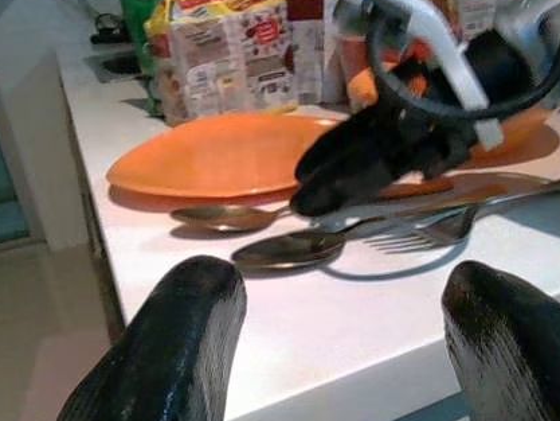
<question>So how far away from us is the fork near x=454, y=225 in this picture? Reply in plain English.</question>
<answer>Roughly 13.0 in.</answer>
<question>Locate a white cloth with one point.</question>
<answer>I don't see a white cloth.</answer>
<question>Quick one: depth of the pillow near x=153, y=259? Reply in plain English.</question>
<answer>I don't see the pillow anywhere in the frame.</answer>
